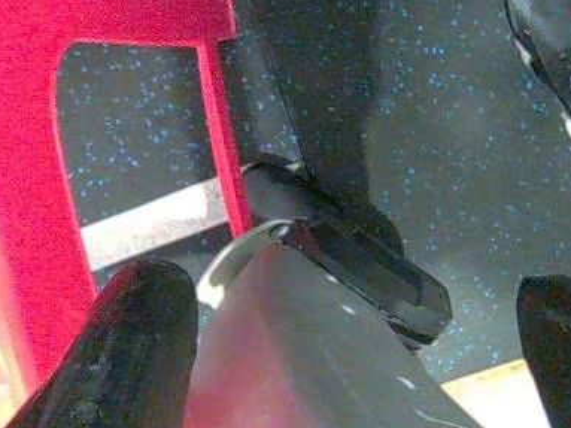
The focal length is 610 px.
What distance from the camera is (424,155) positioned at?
0.624 meters

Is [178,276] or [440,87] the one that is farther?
[440,87]

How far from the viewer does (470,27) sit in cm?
59.6

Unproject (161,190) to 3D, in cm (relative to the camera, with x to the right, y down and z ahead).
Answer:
(-12.5, -2.4, 62.2)

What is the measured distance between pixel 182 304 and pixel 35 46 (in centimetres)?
17.2

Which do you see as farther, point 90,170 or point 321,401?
point 90,170

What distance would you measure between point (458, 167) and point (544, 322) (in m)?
0.555

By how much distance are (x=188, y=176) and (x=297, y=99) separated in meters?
0.134

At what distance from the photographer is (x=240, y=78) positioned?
61.0cm

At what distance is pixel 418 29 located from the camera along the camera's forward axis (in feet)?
1.958

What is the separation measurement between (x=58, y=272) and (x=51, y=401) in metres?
0.158

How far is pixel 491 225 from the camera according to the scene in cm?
63.7

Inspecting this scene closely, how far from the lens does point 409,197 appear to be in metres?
0.632

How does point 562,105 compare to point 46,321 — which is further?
point 562,105

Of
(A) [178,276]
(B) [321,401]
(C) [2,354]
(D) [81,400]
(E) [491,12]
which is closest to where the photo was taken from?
(D) [81,400]

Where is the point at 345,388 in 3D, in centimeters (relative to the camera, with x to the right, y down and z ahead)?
(1.4, 4.2, 14.4)

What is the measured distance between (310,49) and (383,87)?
0.081 meters

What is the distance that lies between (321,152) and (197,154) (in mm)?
125

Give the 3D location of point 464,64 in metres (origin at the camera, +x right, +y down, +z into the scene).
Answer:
(0.178, -0.148, 0.604)

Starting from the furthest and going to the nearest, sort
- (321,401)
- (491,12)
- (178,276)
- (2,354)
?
(491,12) > (2,354) > (321,401) > (178,276)

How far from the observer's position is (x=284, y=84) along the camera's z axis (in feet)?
2.003

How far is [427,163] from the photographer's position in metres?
0.625

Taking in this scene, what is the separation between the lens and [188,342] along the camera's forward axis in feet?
0.299
